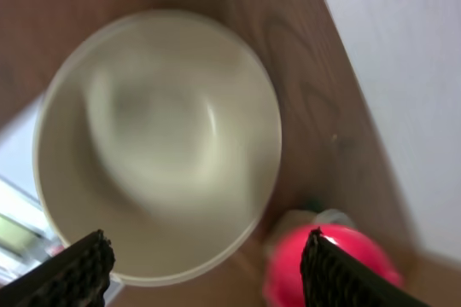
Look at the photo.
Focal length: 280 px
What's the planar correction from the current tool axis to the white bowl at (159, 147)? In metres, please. left by 0.042 m and down by 0.025 m
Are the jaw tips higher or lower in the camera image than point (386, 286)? higher
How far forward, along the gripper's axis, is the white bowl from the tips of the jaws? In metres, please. about 0.140 m
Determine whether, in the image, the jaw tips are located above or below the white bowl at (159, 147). below
